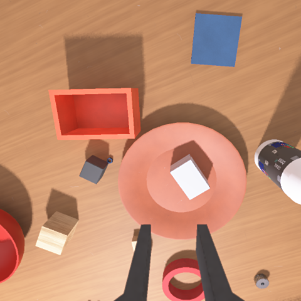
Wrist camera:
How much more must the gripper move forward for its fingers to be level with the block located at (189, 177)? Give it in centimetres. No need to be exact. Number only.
21

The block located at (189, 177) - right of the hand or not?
yes

